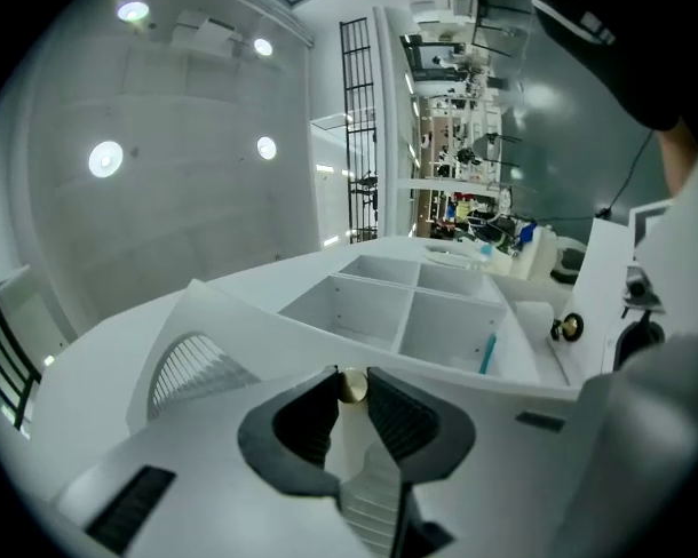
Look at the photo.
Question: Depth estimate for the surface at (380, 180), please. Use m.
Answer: 4.037 meters from the camera.

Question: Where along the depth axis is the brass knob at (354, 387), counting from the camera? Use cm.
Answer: Looks like 9.4 centimeters.

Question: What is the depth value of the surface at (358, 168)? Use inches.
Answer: That's 191.6 inches.

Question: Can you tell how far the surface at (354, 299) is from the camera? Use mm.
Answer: Roughly 638 millimeters from the viewpoint.

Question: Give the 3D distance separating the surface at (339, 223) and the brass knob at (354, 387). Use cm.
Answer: Around 627.3 centimeters.

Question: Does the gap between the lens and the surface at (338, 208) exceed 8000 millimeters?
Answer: No

